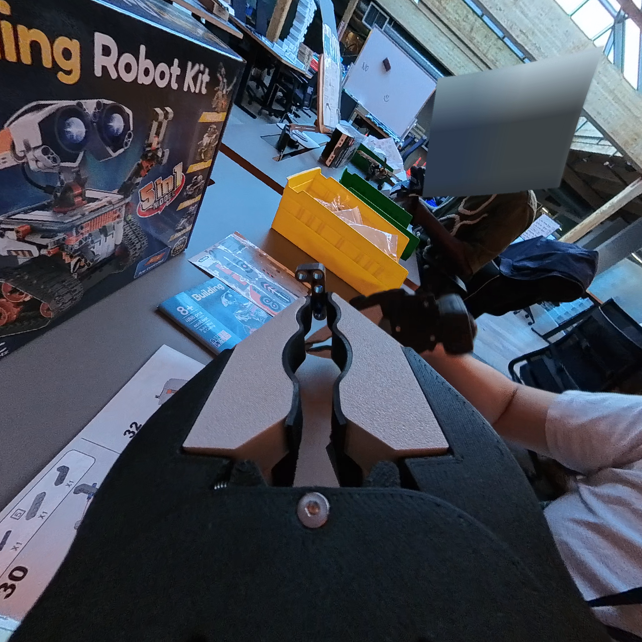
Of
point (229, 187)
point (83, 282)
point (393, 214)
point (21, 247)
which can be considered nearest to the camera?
point (21, 247)

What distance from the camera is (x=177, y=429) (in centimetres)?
6.9

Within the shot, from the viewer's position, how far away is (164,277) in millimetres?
327

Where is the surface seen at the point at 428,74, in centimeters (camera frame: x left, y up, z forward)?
(-116.2, 266.1, 292.8)

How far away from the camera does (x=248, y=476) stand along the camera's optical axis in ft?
0.19

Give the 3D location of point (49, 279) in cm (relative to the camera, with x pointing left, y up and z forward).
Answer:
(19.2, 2.9, 19.2)

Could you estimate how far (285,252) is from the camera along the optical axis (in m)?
0.51

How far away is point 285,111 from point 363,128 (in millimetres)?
1649

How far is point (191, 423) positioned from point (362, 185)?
955mm

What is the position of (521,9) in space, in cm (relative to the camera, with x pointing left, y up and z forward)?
(-306.7, 475.4, 414.6)

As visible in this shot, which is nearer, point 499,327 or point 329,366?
point 329,366

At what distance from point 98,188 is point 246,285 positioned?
219 millimetres

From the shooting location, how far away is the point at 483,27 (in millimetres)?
4763

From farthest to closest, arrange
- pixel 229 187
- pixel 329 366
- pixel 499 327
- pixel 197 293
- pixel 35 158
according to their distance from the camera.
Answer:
pixel 499 327
pixel 229 187
pixel 329 366
pixel 197 293
pixel 35 158

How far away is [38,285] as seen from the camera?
0.610ft

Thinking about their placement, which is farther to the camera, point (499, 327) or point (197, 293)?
point (499, 327)

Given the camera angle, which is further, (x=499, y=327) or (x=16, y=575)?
(x=499, y=327)

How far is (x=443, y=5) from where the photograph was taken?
4762mm

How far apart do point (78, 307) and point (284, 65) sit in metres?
4.86

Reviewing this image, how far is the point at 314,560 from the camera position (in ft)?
0.14

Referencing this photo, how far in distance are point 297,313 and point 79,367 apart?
0.727 feet

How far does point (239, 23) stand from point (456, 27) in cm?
428.2

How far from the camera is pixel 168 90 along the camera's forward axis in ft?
0.61
